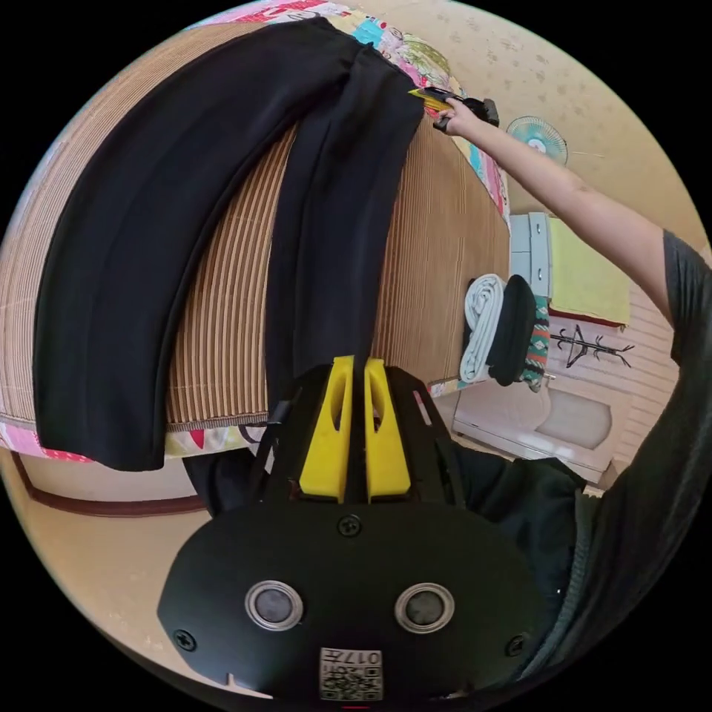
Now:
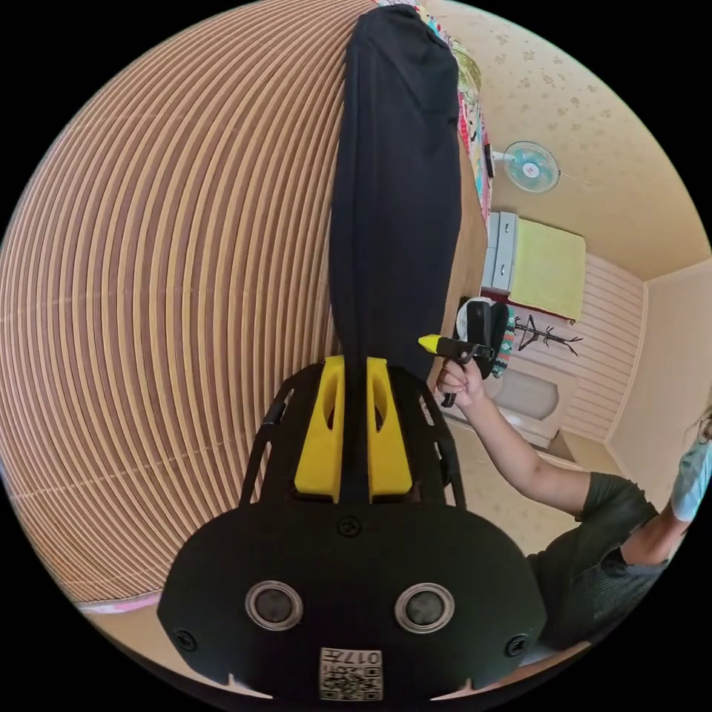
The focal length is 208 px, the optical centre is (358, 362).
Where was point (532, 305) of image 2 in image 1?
[578, 312]
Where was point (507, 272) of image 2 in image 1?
[545, 276]
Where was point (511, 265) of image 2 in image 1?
[548, 268]
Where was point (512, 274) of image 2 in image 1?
[551, 277]
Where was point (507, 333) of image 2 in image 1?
[539, 326]
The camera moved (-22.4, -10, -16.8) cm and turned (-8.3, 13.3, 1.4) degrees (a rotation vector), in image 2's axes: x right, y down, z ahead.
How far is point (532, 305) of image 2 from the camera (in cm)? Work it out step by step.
In image 1: (578, 312)
Lens distortion: too large to triangulate
Depth by eye ≈ 183.4 cm
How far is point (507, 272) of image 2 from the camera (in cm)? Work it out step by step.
In image 1: (545, 276)
Lens distortion: too large to triangulate
Depth by eye ≈ 178.7 cm
